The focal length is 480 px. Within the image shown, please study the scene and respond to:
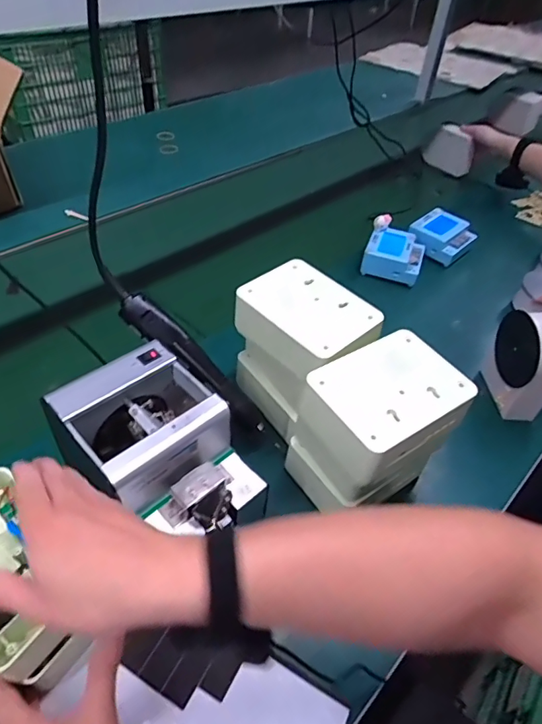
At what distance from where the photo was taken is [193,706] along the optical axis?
1.328 feet

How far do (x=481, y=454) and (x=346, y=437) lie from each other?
30.9 cm

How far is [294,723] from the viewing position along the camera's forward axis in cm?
40.3

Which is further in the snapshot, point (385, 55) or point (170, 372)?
point (385, 55)

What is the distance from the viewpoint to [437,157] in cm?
125.6

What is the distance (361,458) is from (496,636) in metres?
0.162

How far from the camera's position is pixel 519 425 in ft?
2.166

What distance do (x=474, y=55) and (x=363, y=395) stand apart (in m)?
1.949

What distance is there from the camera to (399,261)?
2.683 ft

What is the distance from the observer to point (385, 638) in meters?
0.305

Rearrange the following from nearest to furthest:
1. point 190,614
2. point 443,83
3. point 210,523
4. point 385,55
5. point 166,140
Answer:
1. point 190,614
2. point 210,523
3. point 166,140
4. point 443,83
5. point 385,55

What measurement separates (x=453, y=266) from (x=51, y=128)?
1.691m

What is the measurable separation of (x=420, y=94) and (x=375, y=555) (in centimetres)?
171.0

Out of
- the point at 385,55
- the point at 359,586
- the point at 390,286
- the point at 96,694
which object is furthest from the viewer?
the point at 385,55

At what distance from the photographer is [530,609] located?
0.920ft

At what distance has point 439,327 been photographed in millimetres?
817

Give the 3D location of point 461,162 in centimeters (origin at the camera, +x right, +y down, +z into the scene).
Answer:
(47.1, -49.3, 119.2)

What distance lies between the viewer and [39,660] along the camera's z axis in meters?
0.380

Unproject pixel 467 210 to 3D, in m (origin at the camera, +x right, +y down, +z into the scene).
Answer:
(0.487, -0.376, 1.195)

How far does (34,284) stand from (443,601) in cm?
77.9

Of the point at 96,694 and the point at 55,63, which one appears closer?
the point at 96,694

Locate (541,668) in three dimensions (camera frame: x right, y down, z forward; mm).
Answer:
(157, 177, 280)

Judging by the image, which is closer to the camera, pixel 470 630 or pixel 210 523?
pixel 470 630
